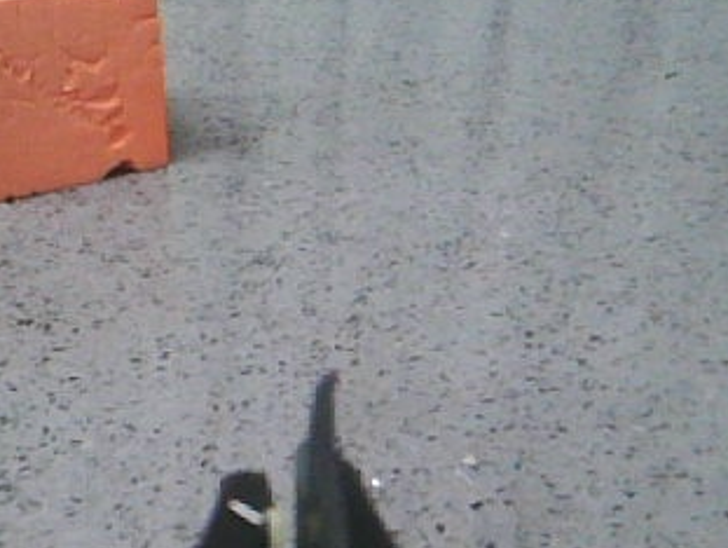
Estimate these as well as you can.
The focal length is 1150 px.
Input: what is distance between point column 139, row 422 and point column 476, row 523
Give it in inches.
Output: about 3 inches
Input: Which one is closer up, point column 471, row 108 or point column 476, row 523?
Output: point column 476, row 523
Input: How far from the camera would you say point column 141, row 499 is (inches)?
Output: about 9 inches
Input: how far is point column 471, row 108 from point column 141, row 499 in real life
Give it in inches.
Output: about 8 inches
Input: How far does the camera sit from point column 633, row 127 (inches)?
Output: about 15 inches
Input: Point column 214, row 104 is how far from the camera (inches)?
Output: about 15 inches
